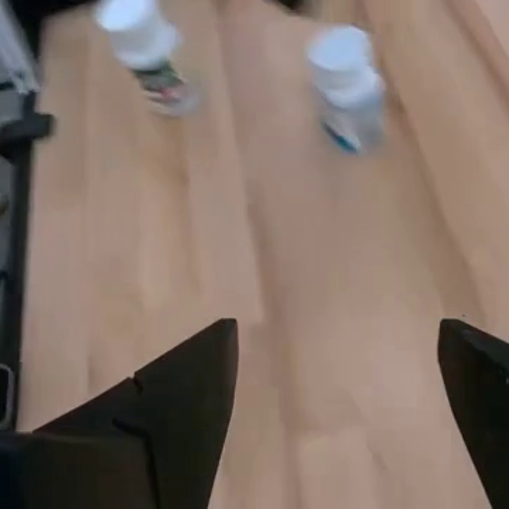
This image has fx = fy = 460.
### If the photo were cut vertically halfway between the bottle at (349, 84) and the white cap at (144, 37), would the bottle at (349, 84) be on the right or left piece?
right

### If every pixel's y were replaced by height minus y, which side would the white cap at (144, 37) land on, left or right?
left

### Would the test x < width / 2 evaluate to true for the bottle at (349, 84)?
no

